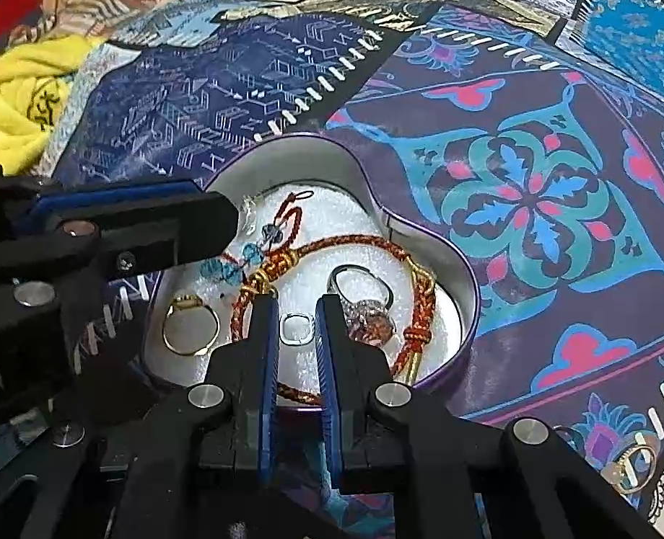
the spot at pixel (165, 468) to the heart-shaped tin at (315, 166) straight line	120 mm
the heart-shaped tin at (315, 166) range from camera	159 mm
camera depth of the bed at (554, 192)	160 mm
